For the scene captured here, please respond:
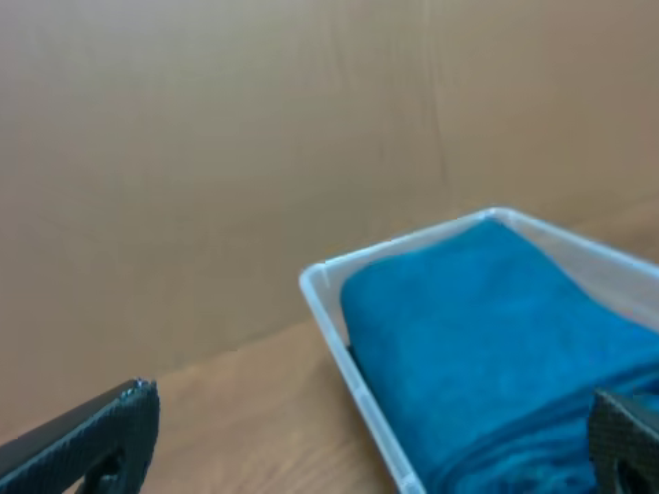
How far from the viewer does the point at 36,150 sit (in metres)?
0.534

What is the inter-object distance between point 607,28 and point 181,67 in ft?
2.224

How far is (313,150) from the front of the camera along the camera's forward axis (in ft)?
2.044

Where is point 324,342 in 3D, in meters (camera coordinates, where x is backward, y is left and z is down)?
(-0.611, 0.005, 0.130)

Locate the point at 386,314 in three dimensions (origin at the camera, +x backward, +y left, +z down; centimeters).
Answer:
(-39.2, -5.1, 6.0)

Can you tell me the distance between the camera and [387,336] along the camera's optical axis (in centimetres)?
36.4

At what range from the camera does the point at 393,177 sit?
66.8 centimetres

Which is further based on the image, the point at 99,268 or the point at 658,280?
the point at 99,268

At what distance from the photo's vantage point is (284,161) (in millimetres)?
616

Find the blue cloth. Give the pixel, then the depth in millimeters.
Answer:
[507,342], 325 millimeters

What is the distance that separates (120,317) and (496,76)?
2.119 feet

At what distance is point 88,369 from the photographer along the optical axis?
622 millimetres

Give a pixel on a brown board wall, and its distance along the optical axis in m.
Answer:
[205,137], 0.580 m

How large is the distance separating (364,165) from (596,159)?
452 mm

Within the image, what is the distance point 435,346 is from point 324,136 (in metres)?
0.377

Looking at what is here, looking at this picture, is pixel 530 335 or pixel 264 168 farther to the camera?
pixel 264 168

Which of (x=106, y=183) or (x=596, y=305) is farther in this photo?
(x=106, y=183)

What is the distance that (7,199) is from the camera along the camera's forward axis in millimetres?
541

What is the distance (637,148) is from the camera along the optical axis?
787 mm
